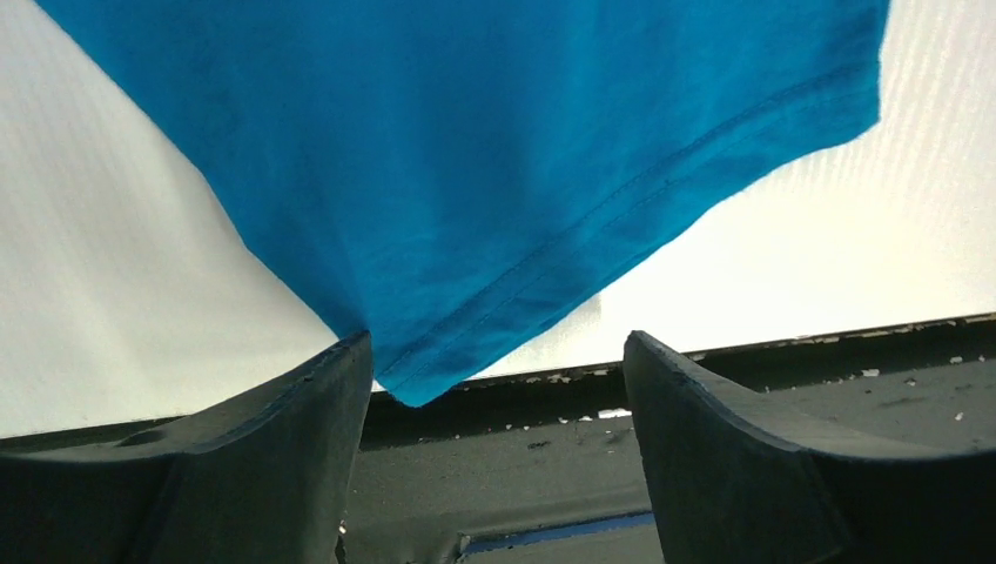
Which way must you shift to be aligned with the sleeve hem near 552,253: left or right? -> Right
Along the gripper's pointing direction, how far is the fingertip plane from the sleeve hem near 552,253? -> 2.2 centimeters
